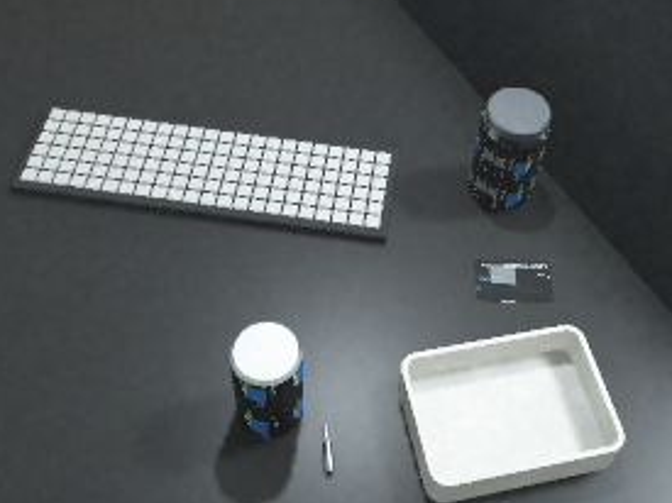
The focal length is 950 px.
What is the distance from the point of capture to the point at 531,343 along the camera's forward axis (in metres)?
0.974

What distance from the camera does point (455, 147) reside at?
116.0 centimetres

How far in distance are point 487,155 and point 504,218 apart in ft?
0.314

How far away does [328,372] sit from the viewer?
98.5cm

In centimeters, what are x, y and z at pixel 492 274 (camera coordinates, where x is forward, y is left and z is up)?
(105.5, -17.6, -2.6)

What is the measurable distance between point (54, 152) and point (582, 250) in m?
0.625

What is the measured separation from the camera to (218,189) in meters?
1.097

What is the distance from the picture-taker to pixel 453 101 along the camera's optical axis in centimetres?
120.4

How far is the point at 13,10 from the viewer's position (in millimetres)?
1280

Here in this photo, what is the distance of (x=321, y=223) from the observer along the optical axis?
107.4 centimetres

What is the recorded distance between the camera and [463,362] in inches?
38.49

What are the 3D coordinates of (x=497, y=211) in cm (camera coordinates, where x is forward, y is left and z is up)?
(110.6, -19.1, 4.8)

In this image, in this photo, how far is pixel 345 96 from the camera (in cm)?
120.5

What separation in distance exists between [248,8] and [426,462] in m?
0.700

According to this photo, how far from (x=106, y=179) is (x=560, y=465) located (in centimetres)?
59.1

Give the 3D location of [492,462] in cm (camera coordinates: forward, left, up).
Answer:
(93.0, -15.4, -20.5)
